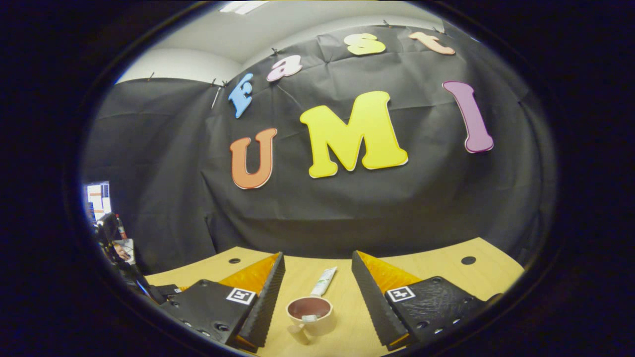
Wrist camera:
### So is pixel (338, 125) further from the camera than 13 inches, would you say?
Yes

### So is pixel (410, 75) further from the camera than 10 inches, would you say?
Yes

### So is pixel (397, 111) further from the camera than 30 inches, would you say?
No

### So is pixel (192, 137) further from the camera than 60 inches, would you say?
No

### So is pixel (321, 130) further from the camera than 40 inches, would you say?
No

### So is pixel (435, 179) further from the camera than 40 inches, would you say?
No

